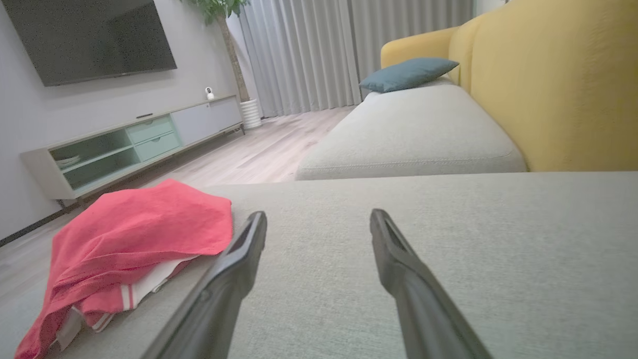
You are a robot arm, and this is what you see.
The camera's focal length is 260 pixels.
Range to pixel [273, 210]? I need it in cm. about 39.8 cm
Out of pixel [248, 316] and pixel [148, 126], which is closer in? pixel [248, 316]
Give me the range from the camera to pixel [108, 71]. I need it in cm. about 211.9 cm
